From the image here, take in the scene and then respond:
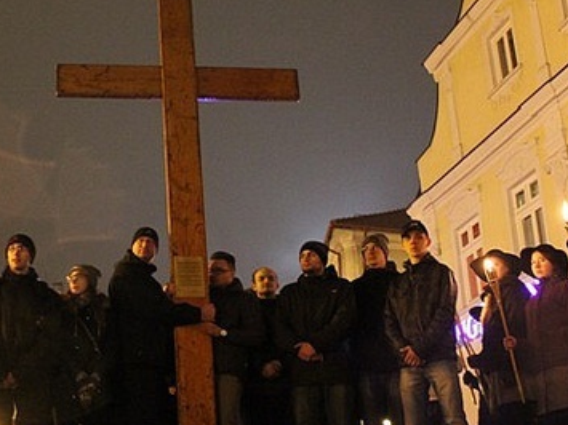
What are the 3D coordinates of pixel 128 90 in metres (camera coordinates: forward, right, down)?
(7.39, -1.15, -0.91)

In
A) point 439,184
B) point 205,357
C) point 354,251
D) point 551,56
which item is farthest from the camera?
point 354,251

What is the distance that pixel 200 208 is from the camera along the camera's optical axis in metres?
7.06

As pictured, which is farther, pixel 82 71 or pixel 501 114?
pixel 501 114

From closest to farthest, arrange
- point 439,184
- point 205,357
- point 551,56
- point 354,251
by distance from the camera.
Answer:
point 205,357 < point 551,56 < point 439,184 < point 354,251

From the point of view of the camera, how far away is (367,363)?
25.8ft

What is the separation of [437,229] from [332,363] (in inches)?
597

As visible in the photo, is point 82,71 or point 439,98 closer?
point 82,71

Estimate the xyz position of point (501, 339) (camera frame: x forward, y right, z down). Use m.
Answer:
(7.85, 1.63, 0.96)

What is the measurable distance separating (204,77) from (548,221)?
11.8 meters

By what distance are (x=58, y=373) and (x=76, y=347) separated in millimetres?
239

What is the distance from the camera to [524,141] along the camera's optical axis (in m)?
19.1

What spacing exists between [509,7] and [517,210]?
4025 millimetres

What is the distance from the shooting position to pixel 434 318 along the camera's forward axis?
758 centimetres

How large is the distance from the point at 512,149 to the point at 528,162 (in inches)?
24.6

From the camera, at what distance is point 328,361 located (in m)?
7.65

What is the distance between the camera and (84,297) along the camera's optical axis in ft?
26.3

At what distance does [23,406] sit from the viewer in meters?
7.00

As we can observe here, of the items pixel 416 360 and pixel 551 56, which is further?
pixel 551 56

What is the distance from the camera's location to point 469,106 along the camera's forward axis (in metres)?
21.5

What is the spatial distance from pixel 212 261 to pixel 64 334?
5.11 ft

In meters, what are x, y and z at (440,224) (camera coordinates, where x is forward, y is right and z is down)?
(22.41, 3.39, 0.25)

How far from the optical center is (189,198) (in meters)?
7.03
